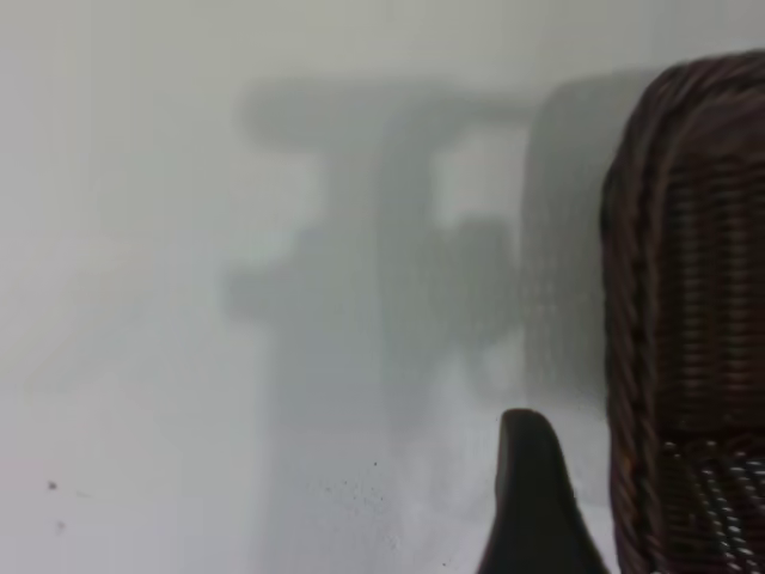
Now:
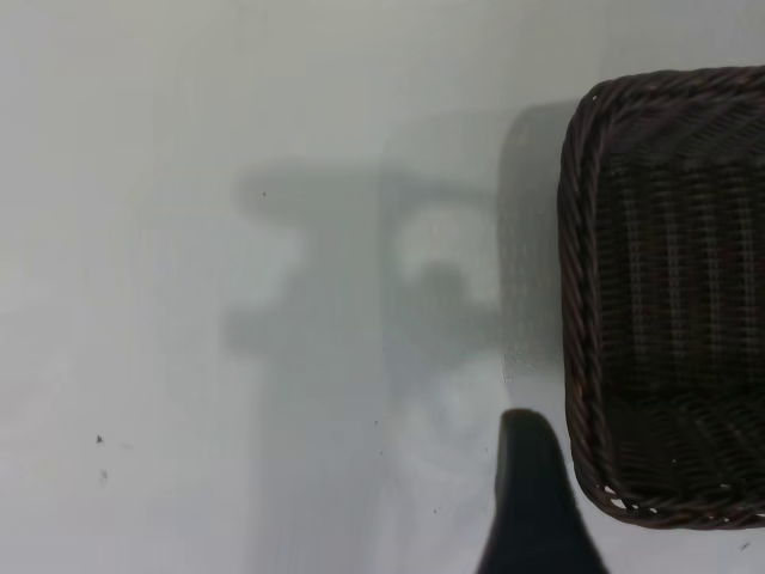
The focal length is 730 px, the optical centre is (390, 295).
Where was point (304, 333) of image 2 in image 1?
[286, 356]
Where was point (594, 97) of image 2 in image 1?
[664, 86]
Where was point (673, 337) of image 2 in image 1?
[731, 369]
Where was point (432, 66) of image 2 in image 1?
[445, 30]
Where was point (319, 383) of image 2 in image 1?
[304, 415]
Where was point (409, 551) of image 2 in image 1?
out of view
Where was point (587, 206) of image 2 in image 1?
[647, 229]
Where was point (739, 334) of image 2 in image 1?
out of view
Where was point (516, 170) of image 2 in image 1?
[547, 161]
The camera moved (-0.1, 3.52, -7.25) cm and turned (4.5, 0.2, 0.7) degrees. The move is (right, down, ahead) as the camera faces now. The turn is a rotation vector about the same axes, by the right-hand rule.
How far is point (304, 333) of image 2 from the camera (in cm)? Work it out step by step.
Same point in image 1: (286, 356)
Lens distortion: small
Corrected for the turn = (286, 356) rotated by (-4.5, -0.2, -0.7) degrees = (283, 416)
Disparity in y = 416 - 333 = 83 px
Pixels from centre = 416 - 295 = 121 px
Depth = (focal length × move down - pixels from centre × move ahead) / disparity = (730 × 3.52 - 121 × (-7.25)) / 83 = (2569.6 - (-877.25)) / 83 = 3446.85 / 83 = 41.5 cm
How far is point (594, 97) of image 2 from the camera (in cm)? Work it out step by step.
Same point in image 1: (664, 86)
Lens distortion: small
Corrected for the turn = (664, 86) rotated by (-4.5, -0.2, -0.7) degrees = (654, 144)
Disparity in x = 654 - 594 = 60 px
Pixels from centre = 654 - 390 = 264 px
Depth = (focal length × move right - pixels from centre × move ahead) / disparity = (730 × (-0.1) - 264 × (-7.25)) / 60 = (-73 - (-1914)) / 60 = 1841 / 60 = 30.7 cm
